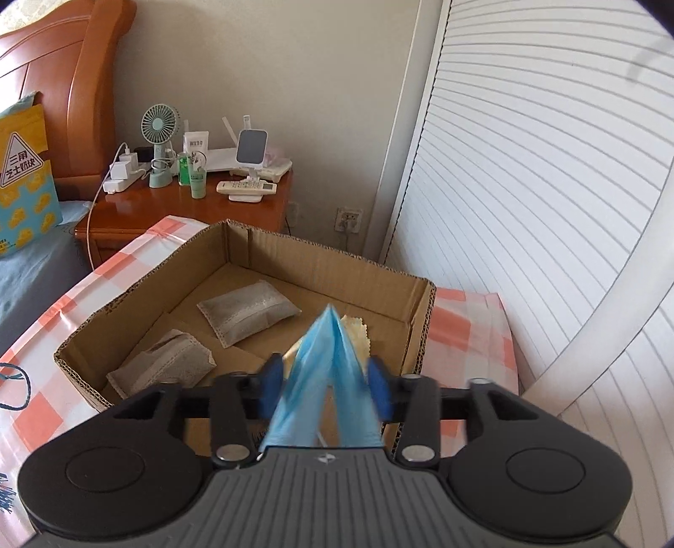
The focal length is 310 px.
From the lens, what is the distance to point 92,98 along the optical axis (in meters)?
0.508

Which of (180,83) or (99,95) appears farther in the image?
(180,83)

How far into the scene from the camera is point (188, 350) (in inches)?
10.02

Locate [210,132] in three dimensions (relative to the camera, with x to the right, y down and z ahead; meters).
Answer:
(-0.345, -0.464, 0.808)

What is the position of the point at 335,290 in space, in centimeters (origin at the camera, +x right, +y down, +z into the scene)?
(1.1, 0.1, 35.6)

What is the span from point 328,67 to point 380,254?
644mm

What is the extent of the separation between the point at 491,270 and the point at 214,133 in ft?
2.688

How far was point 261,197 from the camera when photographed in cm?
67.5

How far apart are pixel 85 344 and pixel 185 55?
33.32 inches

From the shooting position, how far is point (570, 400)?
22.4 centimetres

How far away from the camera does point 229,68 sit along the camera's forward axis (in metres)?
0.683

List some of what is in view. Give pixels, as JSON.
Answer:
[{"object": "mask", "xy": [327, 380]}]

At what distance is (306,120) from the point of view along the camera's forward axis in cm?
81.0

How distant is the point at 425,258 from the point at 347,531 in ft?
2.423

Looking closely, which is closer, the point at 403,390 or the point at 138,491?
the point at 138,491

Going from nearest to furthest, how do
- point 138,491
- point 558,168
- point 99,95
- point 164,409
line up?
1. point 138,491
2. point 164,409
3. point 558,168
4. point 99,95

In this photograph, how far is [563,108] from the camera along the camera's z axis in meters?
0.265

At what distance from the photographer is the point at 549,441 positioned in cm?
5.1
